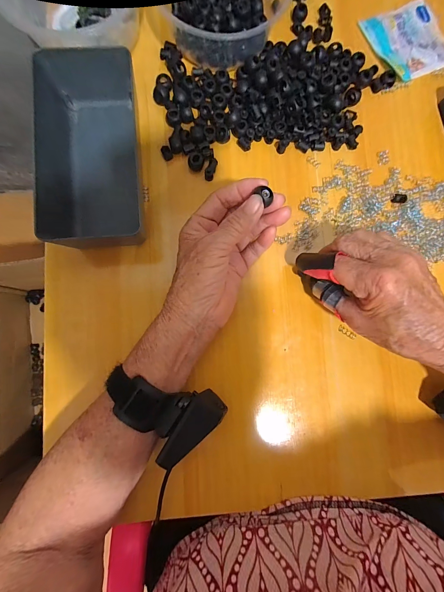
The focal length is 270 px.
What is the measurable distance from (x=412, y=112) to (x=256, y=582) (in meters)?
0.49

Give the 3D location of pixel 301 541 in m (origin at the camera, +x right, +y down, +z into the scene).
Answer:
(0.068, 0.208, 0.225)

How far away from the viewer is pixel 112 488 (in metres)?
0.20

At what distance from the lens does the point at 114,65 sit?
0.28 meters

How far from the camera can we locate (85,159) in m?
0.28

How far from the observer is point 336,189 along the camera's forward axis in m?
0.30

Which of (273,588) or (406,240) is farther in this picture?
(406,240)

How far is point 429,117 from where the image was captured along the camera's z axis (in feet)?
1.04

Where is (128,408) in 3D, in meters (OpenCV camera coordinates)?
(-0.072, 0.087, 0.207)

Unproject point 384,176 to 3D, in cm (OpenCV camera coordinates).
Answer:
(18.6, -13.7, 30.3)

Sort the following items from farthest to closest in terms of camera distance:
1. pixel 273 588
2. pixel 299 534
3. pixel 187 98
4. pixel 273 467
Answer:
pixel 187 98, pixel 273 467, pixel 299 534, pixel 273 588

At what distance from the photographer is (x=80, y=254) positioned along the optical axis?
0.885 feet

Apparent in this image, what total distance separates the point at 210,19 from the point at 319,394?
0.43 meters

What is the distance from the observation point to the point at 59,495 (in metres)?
0.19

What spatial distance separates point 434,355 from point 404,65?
34.2 cm

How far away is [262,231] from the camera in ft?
0.82

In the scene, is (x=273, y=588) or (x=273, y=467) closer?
(x=273, y=588)

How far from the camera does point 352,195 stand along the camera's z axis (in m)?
0.30

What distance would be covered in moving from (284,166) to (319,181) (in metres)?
0.04

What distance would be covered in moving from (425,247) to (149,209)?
0.30 m

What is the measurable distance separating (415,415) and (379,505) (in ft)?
0.31

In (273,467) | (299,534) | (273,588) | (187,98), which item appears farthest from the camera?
(187,98)
